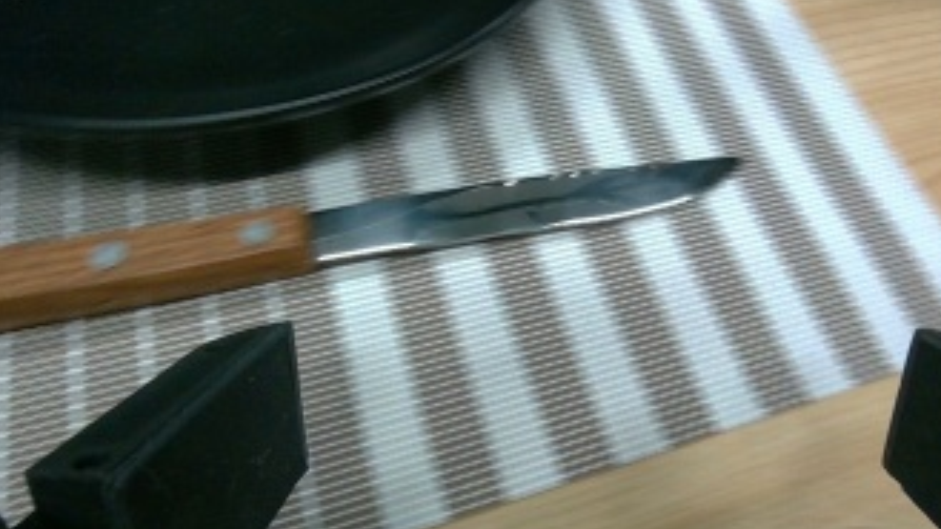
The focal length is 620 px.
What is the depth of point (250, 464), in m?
0.07
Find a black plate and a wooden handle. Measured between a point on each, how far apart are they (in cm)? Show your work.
Black plate: pixel (58, 58), depth ≈ 13.9 cm
Wooden handle: pixel (18, 287), depth ≈ 11.4 cm
Difference in the image plane ≈ 5.5 cm
Depth difference = 13.9 - 11.4 = 2.5 cm
Distance = sqrt(difference in the image plane^2 + depth difference^2) = sqrt(5.5^2 + 2.5^2) = 6.0 cm
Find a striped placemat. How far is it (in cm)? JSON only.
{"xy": [519, 364], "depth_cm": 12.9}
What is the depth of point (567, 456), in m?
0.12
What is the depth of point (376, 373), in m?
0.12
